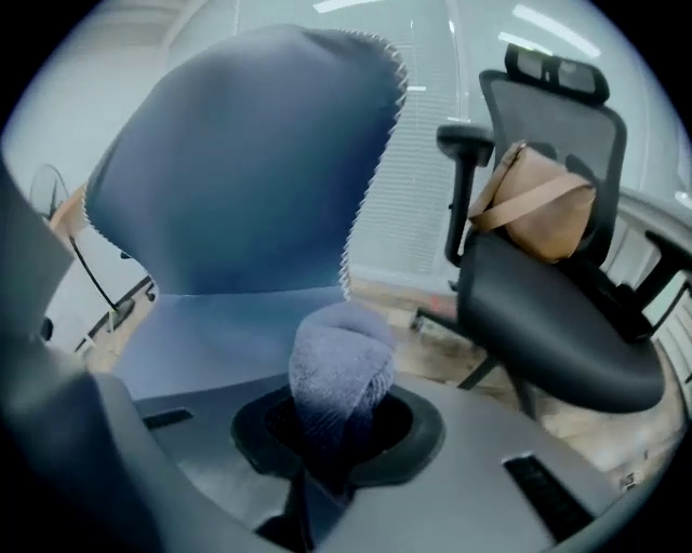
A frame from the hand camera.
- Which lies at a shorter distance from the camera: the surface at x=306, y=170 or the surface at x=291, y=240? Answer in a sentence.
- Comparing the surface at x=306, y=170 with the surface at x=291, y=240, the nearer to the camera is the surface at x=306, y=170.
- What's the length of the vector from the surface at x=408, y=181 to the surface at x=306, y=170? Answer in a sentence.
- In the real scene, the surface at x=408, y=181 and the surface at x=306, y=170 are separated by 24.2 inches, point to point.
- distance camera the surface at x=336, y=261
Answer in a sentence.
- The surface at x=336, y=261 has a depth from the camera of 7.2 inches.
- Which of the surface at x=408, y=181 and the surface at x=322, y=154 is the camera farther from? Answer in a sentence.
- Between the surface at x=322, y=154 and the surface at x=408, y=181, the one that lies farther from the camera is the surface at x=408, y=181.
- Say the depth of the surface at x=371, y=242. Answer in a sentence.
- From the lens, the surface at x=371, y=242 is about 31.8 inches away.
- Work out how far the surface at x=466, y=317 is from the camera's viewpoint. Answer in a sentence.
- The surface at x=466, y=317 has a depth from the camera of 6.5 inches.
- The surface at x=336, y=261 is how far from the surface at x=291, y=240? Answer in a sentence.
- As the crow flies, the surface at x=291, y=240 to the surface at x=336, y=261 is 2.2 inches.
